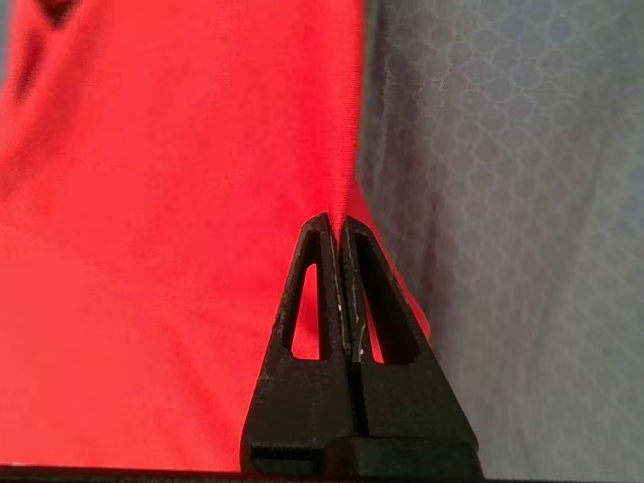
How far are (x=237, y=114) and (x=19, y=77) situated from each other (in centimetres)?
8.5

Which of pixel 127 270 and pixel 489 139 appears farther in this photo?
pixel 127 270

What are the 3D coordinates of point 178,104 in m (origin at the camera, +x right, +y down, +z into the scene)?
(-0.048, -0.045, 0.141)

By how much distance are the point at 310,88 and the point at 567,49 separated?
0.074 meters

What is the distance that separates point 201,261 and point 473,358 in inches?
3.91

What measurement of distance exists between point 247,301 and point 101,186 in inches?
2.70

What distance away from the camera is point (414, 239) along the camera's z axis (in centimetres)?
14.5

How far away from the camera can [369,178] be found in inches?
5.75

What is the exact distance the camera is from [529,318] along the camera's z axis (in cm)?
14.5

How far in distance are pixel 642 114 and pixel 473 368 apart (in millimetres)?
92

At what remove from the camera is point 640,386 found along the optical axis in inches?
5.71

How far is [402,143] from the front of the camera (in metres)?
0.140

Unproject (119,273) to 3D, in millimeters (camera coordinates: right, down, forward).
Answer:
(-78, 12, 162)

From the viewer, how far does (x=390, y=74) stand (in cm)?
13.7

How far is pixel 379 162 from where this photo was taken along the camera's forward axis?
143mm

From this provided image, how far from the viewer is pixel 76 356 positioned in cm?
17.8

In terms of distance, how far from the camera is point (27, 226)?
0.538 ft

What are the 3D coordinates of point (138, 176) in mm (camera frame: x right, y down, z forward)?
(-65, -23, 150)

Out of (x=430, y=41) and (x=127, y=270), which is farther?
(x=127, y=270)

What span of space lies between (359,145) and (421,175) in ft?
0.074
